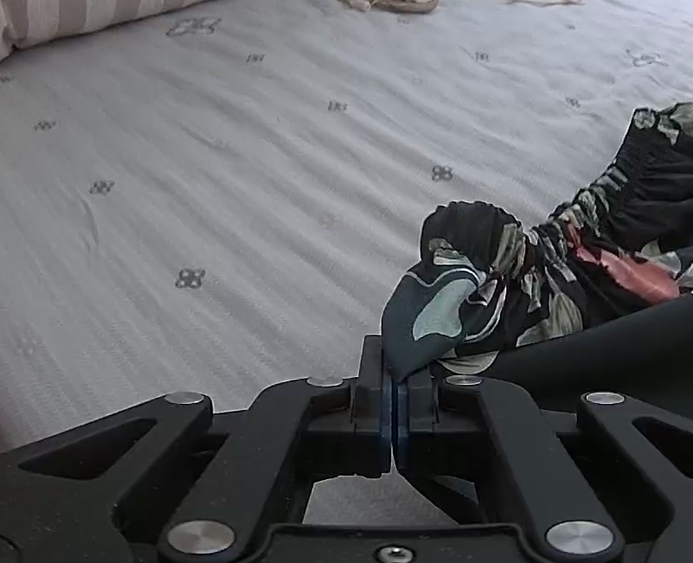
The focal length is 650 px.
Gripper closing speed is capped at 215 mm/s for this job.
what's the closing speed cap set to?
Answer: 215 mm/s
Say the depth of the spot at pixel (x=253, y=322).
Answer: Around 10.4 in.
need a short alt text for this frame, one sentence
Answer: A robot gripper pinches a patterned garment lying on a light sheet.
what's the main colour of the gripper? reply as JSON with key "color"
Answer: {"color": "black"}
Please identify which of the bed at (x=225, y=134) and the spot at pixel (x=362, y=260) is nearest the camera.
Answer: The spot at pixel (x=362, y=260).
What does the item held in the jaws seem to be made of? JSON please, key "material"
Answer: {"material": "fabric"}
